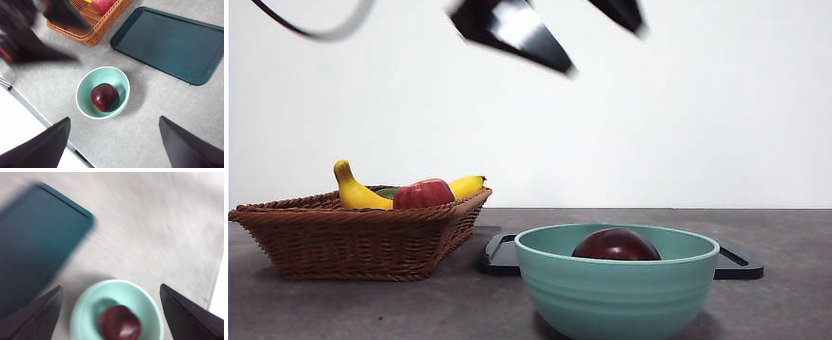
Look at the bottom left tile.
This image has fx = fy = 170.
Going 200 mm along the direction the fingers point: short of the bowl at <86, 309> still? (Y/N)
N

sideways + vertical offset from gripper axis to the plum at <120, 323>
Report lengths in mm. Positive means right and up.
(+10, -105)

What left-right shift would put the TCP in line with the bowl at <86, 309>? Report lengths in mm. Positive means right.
-42

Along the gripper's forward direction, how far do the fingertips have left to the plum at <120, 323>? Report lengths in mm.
79

